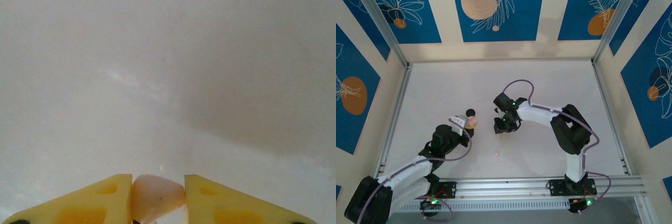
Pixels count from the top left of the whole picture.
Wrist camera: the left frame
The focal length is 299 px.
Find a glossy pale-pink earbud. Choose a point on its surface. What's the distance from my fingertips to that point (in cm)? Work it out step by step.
Where the fingertips would meet: pixel (159, 189), depth ≈ 9.4 cm
Glossy pale-pink earbud: pixel (157, 197), depth ≈ 8.5 cm
Ahead = object depth − fingertip depth = 8.5 − 9.4 = -0.9 cm
Right of the fingertips ≈ -0.1 cm
Down from the fingertips ≈ -0.1 cm
Straight-line distance = √(ahead² + right² + down²) = √((-0.9)² + (-0.1)² + (-0.1)²) = 0.9 cm
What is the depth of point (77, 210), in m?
0.07
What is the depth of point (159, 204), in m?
0.09
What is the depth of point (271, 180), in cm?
10.5
